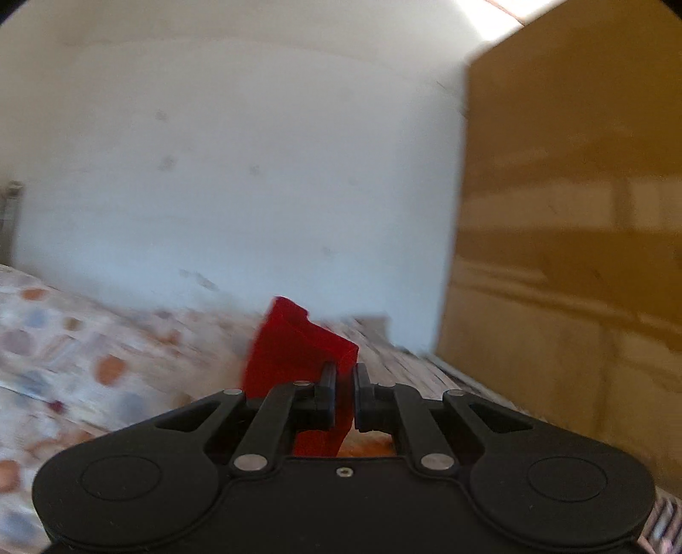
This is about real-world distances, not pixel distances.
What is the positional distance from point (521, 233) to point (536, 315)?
31.8 centimetres

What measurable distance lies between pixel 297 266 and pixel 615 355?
1221 millimetres

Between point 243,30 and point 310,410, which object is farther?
point 243,30

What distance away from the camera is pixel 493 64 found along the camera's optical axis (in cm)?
117.9

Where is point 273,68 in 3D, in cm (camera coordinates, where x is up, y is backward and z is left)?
(105.4, -119.3, 33.4)

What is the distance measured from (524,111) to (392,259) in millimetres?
916

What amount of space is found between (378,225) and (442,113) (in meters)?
0.727

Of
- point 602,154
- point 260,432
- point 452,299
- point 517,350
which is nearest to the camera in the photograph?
point 260,432

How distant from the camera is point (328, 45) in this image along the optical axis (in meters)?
1.232

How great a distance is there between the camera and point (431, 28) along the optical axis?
1.331m

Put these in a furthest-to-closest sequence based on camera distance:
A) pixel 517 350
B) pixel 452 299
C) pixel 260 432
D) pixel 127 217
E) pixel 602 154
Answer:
1. pixel 452 299
2. pixel 127 217
3. pixel 517 350
4. pixel 602 154
5. pixel 260 432

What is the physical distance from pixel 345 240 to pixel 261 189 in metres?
0.430

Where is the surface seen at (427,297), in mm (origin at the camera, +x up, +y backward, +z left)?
(-14, -1526, -403)

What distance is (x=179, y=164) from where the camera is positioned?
116.3 centimetres

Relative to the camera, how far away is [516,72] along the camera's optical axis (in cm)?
102.3

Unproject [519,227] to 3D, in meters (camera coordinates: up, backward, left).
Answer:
(0.253, -1.060, -0.660)

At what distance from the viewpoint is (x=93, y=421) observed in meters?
0.322

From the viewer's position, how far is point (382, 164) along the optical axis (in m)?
1.386

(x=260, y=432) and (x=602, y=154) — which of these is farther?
(x=602, y=154)

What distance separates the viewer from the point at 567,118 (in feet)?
2.604

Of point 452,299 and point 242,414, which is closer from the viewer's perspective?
point 242,414

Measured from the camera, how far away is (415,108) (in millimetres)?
1384

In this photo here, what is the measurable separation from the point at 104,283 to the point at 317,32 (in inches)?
62.56
